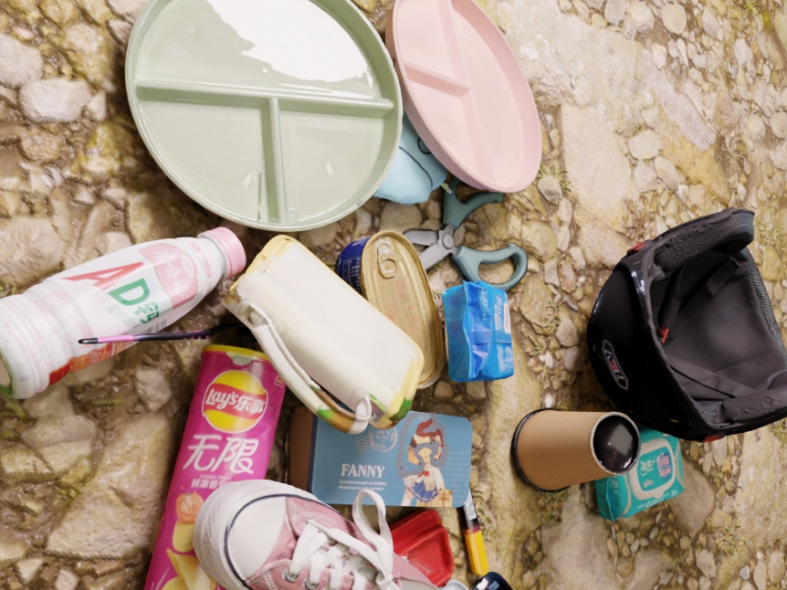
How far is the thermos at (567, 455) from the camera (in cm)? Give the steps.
Opposite edges: (511, 450), (639, 450)
Real size parallel to the image plane ≈ 13.4 cm
Size in the image = 639 - 511 = 128 px
Focal length ≈ 840 px
Depth = focal length × real size / size in the image = 840 × 13.4 / 128 = 87.9 cm
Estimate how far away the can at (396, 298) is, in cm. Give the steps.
Opposite edges: (346, 244), (439, 376)
Real size parallel to the image plane ≈ 15.0 cm
Size in the image = √((439 - 346)² + (376 - 244)²) = 161 px
Depth = focal length × real size / size in the image = 840 × 15.0 / 161 = 78.3 cm
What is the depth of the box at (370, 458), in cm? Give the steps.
Opposite edges: (289, 453), (471, 459)
Real size parallel to the image plane ≈ 16.2 cm
Size in the image = √((471 - 289)² + (459 - 453)²) = 182 px
Depth = focal length × real size / size in the image = 840 × 16.2 / 182 = 74.8 cm
